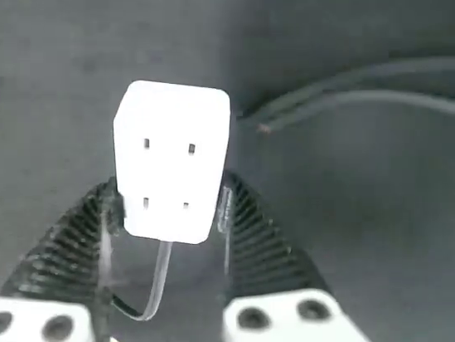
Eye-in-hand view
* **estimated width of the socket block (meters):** 0.033
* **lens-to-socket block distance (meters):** 0.111
